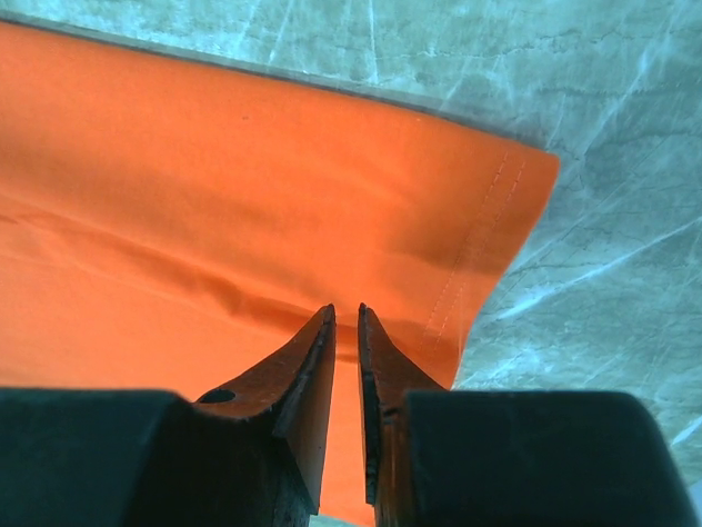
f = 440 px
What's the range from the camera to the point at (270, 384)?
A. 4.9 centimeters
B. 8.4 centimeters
B. 8.4 centimeters
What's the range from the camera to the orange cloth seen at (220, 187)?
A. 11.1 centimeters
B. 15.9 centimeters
B. 15.9 centimeters
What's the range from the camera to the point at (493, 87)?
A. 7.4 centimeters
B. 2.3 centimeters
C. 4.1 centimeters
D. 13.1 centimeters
D. 13.1 centimeters
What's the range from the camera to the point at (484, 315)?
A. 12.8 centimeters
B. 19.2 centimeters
B. 19.2 centimeters
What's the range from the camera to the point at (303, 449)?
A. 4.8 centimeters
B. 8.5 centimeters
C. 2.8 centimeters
B. 8.5 centimeters
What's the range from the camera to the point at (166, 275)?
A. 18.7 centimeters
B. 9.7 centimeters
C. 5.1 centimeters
A. 18.7 centimeters
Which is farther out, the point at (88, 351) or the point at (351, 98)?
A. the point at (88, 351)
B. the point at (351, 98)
A. the point at (88, 351)
